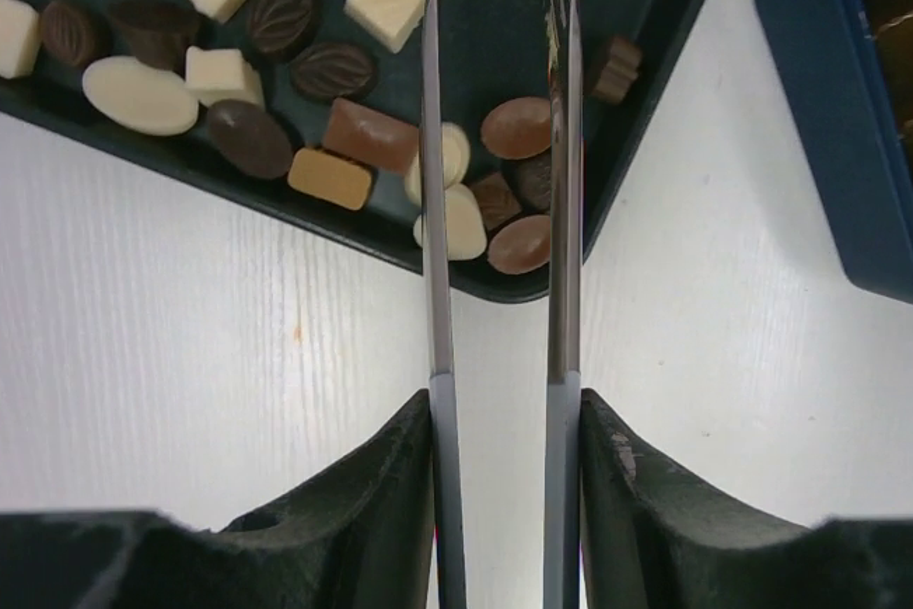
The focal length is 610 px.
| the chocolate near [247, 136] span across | 2.4 cm. |
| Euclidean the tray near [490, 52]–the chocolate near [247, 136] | 10.8 cm. |
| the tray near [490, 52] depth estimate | 26.3 cm. |
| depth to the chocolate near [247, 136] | 24.0 cm. |
